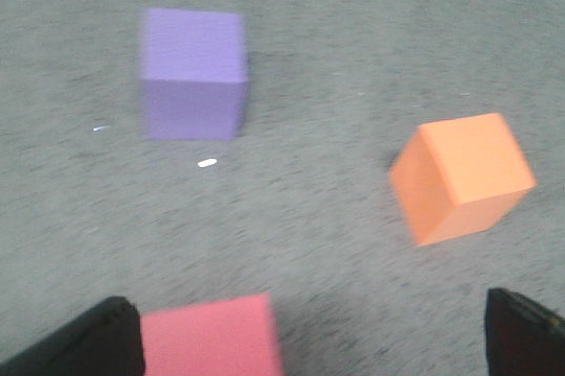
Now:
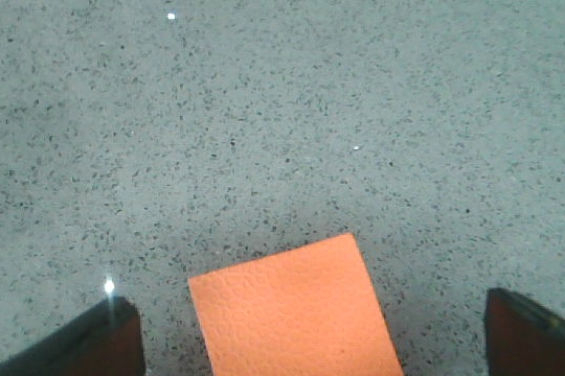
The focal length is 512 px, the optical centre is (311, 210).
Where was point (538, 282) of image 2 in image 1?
out of view
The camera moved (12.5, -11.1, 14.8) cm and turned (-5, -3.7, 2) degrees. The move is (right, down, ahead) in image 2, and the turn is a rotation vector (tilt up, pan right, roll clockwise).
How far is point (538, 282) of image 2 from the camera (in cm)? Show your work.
Same point in image 1: out of view, so can't triangulate
Depth by eye ≈ 25.3 cm
